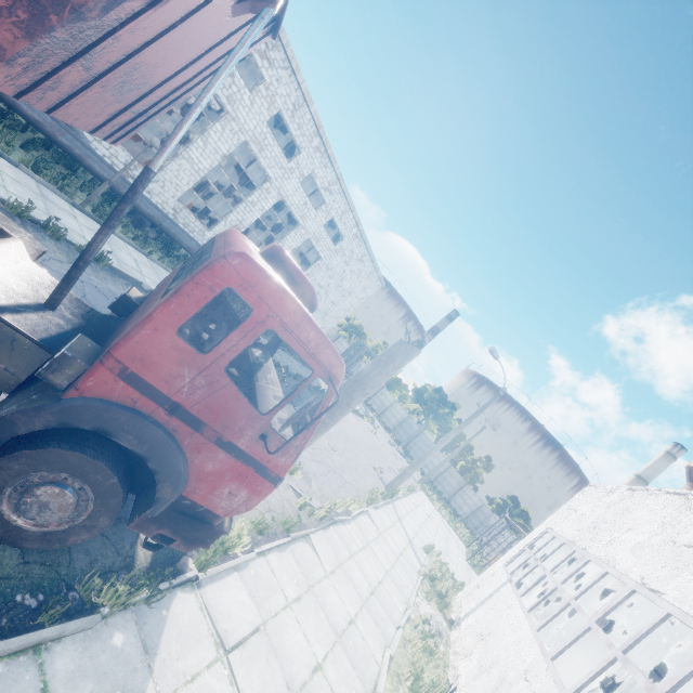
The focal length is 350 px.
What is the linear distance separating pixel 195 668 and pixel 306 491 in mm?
6486

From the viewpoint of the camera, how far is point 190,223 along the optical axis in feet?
68.6

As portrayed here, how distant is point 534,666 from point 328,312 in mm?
31781

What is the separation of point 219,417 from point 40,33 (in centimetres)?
301

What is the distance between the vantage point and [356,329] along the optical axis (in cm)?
6119

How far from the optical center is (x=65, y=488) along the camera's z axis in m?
3.35

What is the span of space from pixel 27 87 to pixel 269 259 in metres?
2.30

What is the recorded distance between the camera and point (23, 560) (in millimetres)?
3477

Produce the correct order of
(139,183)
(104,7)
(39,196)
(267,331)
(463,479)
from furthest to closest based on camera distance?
1. (463,479)
2. (267,331)
3. (39,196)
4. (139,183)
5. (104,7)

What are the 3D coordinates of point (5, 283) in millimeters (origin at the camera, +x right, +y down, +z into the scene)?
(-3557, -662, 3619)

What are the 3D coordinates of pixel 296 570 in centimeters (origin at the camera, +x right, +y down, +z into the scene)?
(-105, 464, 720)

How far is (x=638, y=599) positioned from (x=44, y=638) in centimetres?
1912

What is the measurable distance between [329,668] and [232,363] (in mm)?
5516

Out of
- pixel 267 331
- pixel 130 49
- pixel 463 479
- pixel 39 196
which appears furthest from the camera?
pixel 463 479

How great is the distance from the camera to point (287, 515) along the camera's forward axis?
8.49 meters

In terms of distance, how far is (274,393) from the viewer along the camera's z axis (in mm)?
4949

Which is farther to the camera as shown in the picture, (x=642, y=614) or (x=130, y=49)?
(x=642, y=614)

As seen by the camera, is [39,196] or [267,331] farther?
[267,331]

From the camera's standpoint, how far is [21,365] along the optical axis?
3256 millimetres

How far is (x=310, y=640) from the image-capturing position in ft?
19.9

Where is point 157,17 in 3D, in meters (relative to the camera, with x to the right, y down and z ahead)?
(-1.50, -2.61, 2.75)

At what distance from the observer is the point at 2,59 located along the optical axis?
82.0 inches

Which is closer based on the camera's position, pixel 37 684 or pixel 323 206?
pixel 37 684
